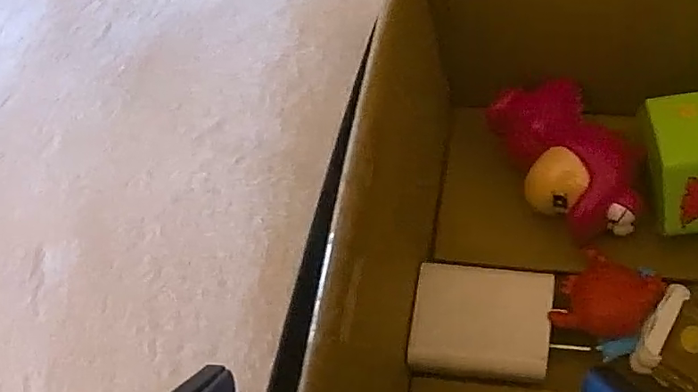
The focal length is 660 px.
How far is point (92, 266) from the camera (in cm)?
28.5
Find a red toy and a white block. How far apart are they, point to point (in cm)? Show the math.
Red toy: pixel (578, 165), depth ~ 21.3 cm
White block: pixel (479, 322), depth ~ 21.5 cm
Difference in the image plane ~ 6.1 cm
Depth difference = 21.5 - 21.3 = 0.2 cm
Distance = sqrt(difference in the image plane**2 + depth difference**2) = sqrt(6.1**2 + 0.2**2) = 6.1 cm
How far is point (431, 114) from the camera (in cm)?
23.3
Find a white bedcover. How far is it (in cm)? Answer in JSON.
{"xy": [18, 152], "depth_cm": 33.5}
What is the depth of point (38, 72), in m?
0.367
